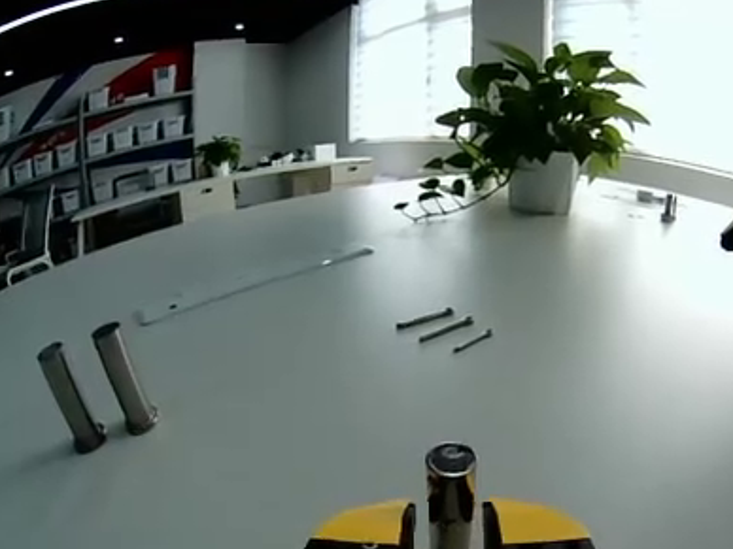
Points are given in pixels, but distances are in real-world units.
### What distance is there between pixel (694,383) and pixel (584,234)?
42.9 cm.

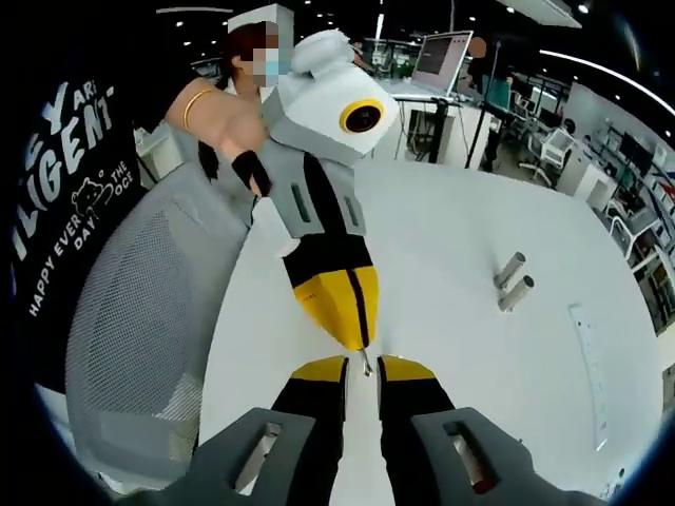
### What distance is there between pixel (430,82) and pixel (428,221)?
52.8 cm.

